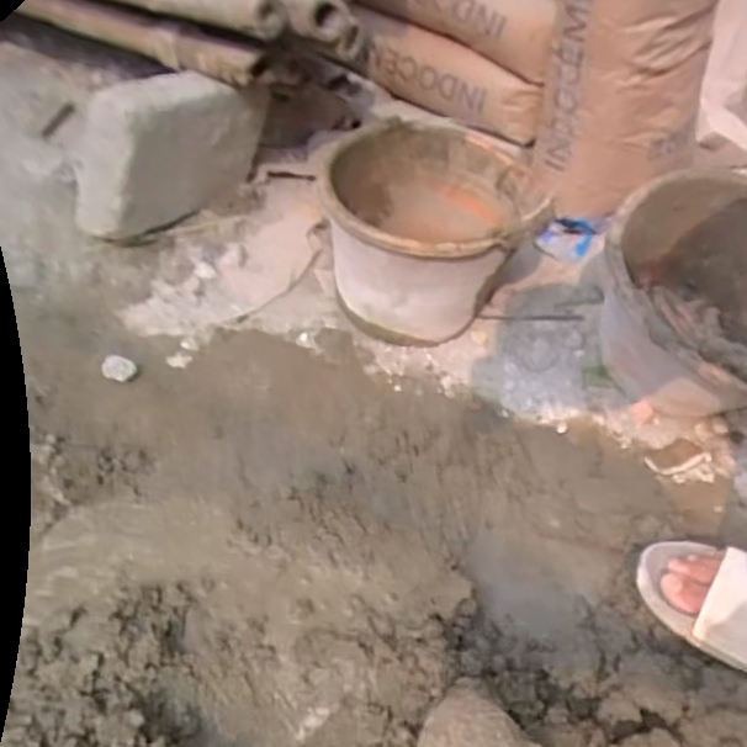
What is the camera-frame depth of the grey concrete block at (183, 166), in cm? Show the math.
Opposite edges: (72, 152), (256, 152)
Real size across the line of sight ≈ 27.0 cm
Size in the image = 256 - 72 = 184 px
Focal length ≈ 760 px
Distance from the camera = focal length × real size / size in the image = 760 × 27.0 / 184 = 111.5 cm
